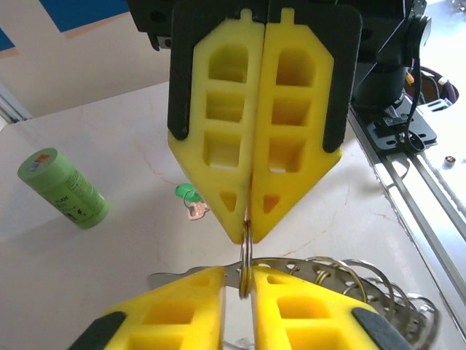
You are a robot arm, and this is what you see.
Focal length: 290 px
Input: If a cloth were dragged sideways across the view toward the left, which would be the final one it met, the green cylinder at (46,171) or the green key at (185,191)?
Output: the green cylinder
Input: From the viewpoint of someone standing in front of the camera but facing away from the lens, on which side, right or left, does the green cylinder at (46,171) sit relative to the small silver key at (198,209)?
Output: left
